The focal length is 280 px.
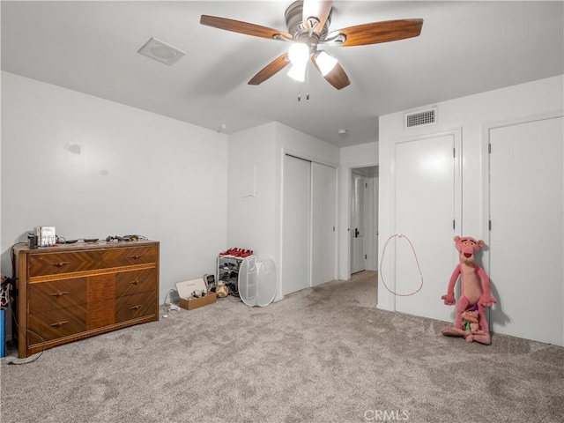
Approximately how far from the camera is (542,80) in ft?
8.70

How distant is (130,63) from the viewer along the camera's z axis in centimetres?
242

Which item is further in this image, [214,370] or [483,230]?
[483,230]

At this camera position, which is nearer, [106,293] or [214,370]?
[214,370]

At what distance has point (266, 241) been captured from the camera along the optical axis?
3938 millimetres

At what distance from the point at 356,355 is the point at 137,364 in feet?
5.73

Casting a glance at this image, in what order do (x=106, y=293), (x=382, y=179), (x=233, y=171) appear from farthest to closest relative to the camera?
(x=233, y=171), (x=382, y=179), (x=106, y=293)

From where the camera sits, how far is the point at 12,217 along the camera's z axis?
2629mm

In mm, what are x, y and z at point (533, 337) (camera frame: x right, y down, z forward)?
(2388, 1192, 2643)

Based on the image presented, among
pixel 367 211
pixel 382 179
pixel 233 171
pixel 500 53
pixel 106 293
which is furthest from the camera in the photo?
pixel 367 211

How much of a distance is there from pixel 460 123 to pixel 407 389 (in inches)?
107

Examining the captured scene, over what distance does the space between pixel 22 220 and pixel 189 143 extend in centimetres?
209

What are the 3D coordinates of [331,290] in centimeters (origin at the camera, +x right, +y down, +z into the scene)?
(79, 126, 444)

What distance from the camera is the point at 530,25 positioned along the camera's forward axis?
1912 mm

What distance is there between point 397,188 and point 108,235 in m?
3.52

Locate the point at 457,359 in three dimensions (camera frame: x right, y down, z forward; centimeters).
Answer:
(144, 121, 228)

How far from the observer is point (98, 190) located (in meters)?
3.17

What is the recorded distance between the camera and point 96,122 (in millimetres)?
3133

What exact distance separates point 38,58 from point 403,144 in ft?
12.3

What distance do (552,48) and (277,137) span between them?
9.15 feet

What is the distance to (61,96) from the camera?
9.50 ft

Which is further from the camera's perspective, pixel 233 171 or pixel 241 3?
pixel 233 171

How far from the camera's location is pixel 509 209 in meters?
2.78
